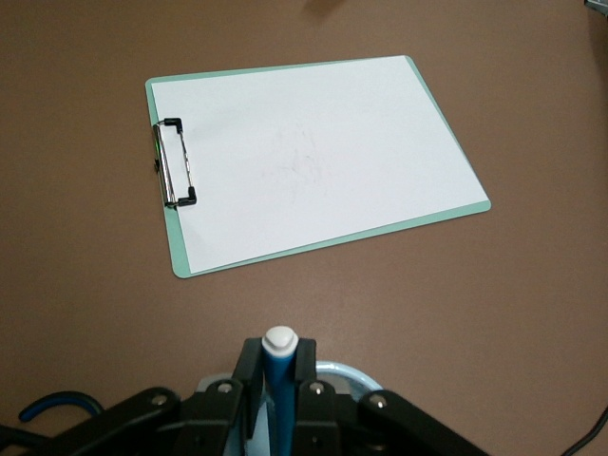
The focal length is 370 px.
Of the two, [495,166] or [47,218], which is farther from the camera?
[495,166]

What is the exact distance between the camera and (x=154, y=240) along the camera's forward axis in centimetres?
30.3

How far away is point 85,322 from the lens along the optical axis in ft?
0.880

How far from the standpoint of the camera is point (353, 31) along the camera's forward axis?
45.9 cm

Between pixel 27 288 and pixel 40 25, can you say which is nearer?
pixel 27 288

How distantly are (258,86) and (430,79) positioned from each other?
20.9 centimetres

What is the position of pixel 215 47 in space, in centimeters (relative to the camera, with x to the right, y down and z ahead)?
(-10.3, -20.4, 41.1)

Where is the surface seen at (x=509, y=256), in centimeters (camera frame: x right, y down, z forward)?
(19.3, 2.5, 34.7)

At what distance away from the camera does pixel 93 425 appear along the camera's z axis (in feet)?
0.325

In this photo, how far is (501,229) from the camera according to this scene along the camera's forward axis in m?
0.360

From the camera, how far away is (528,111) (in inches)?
17.37

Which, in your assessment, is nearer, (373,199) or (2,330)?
(2,330)

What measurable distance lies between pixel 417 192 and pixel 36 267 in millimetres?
334

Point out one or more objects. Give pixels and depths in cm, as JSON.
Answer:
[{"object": "blue marker", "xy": [280, 379], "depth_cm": 14.9}]

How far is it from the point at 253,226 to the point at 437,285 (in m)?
0.170

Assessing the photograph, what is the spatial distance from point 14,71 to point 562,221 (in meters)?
0.570

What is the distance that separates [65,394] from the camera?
9.61 inches

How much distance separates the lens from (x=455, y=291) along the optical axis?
1.059 feet
